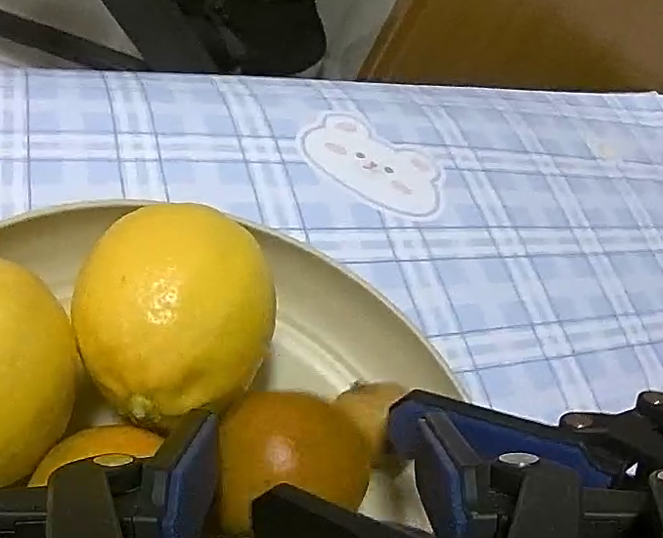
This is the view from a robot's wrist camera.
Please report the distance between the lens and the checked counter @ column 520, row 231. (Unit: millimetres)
I'd estimate 315 millimetres.
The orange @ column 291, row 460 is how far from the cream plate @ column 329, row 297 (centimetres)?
It comes to 7.4 centimetres.
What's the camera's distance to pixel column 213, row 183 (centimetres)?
27.0 centimetres.
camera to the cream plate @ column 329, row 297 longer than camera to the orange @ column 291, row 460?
yes
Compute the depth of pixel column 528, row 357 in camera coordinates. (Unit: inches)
Depth: 10.8 inches.
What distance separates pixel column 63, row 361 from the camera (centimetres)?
Its depth is about 16.0 centimetres.
